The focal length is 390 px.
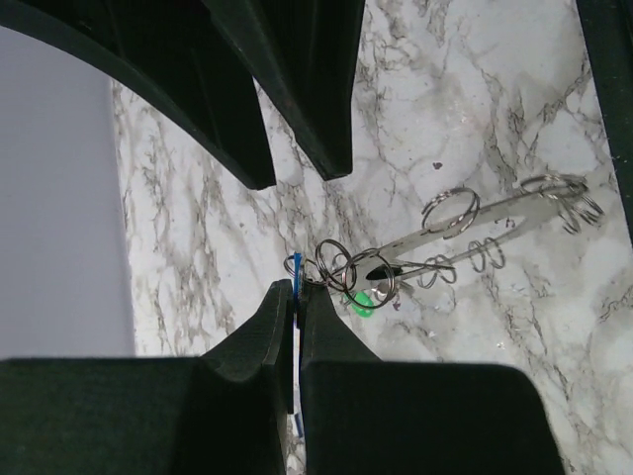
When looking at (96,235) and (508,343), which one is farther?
(96,235)

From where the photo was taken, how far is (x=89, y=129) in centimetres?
69.7

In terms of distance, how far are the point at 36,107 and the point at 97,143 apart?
104mm

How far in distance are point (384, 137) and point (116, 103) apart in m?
0.559

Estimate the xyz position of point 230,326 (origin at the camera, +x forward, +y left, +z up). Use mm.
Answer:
(553, 127, -119)

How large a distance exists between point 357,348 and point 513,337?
1.074 feet

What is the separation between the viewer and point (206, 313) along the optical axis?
22.86 inches

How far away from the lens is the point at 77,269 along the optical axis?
638 millimetres

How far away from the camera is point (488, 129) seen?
0.368 m

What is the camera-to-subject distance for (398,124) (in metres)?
0.417

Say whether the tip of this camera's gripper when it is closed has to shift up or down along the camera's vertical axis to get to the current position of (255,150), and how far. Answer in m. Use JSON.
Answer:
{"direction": "up", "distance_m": 0.061}

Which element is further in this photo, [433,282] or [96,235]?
[96,235]

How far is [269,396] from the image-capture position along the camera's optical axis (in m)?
0.067

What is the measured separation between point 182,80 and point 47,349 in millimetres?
602

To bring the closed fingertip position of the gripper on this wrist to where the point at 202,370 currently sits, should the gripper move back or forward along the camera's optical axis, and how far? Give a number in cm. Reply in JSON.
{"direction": "back", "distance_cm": 10.9}

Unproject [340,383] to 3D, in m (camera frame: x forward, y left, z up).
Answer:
(0.033, -0.002, -0.012)

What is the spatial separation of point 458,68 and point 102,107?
0.652m

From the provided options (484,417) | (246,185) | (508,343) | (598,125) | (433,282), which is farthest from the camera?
(433,282)

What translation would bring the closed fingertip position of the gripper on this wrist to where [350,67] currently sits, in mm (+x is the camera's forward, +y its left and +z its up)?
(1, -19, 87)

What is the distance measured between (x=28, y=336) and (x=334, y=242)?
48.1 cm

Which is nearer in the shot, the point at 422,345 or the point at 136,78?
the point at 136,78

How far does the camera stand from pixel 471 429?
0.101 feet

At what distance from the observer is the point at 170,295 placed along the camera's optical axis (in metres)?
0.627

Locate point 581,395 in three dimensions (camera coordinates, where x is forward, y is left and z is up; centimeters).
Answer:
(32.7, -22.3, -13.1)

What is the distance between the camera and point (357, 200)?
1.454 feet

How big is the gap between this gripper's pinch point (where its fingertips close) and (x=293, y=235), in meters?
0.345

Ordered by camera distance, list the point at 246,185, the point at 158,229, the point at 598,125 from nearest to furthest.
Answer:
the point at 246,185 → the point at 598,125 → the point at 158,229
